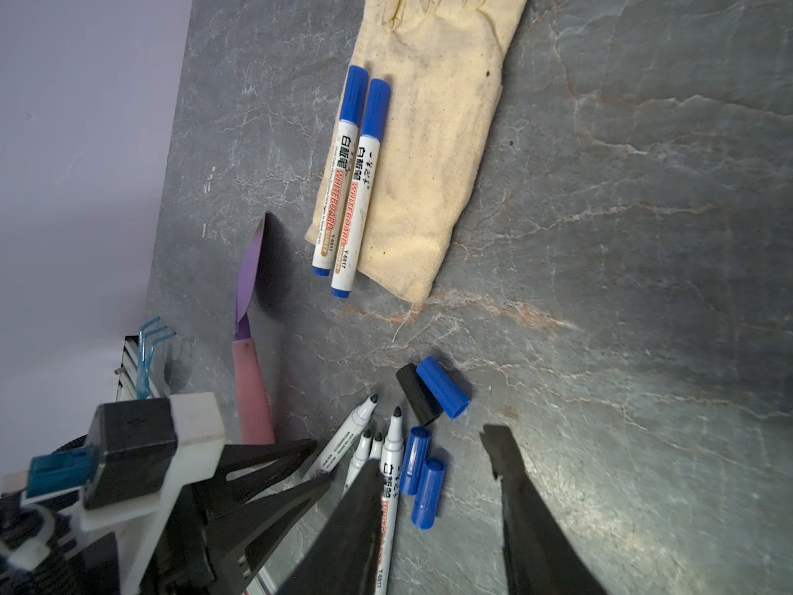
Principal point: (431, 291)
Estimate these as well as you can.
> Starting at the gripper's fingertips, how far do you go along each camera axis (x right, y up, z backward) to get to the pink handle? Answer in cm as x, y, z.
(-15.3, -6.5, -18.6)
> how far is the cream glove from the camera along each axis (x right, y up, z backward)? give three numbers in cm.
(-0.5, 13.4, -20.0)
